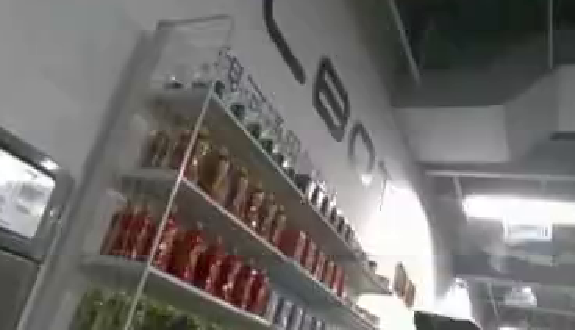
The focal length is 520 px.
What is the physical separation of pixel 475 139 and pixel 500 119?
1.381 feet

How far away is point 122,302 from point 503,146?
4301 millimetres

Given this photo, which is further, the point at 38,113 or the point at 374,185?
the point at 374,185

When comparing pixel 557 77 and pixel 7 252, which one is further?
pixel 557 77

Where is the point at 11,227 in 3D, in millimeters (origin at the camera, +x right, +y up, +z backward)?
(-331, -75, -611)

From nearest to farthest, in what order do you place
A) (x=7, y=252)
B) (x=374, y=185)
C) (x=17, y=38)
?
(x=7, y=252), (x=17, y=38), (x=374, y=185)

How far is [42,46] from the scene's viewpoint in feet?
5.347

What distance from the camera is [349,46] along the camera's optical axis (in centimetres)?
397.0

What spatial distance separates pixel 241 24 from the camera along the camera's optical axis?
8.698 feet

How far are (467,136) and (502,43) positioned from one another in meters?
0.890

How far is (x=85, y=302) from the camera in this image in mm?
1623

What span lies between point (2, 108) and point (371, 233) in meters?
3.460

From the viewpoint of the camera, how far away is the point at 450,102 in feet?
15.469

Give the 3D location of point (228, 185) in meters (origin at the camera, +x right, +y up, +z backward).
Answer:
(-0.223, -0.080, -1.977)

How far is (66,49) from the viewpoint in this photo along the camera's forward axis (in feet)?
5.604

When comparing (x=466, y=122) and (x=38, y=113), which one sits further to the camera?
(x=466, y=122)

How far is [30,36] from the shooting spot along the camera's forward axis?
1.591 meters

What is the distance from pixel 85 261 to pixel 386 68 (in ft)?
12.207

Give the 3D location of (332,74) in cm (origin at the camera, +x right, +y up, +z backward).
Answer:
(31.0, 62.3, -366.9)

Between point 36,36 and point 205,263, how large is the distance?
3.042 ft

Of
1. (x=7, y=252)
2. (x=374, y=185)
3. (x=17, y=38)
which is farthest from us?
(x=374, y=185)

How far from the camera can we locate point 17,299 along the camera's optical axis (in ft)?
2.032

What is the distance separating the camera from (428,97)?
4849 millimetres
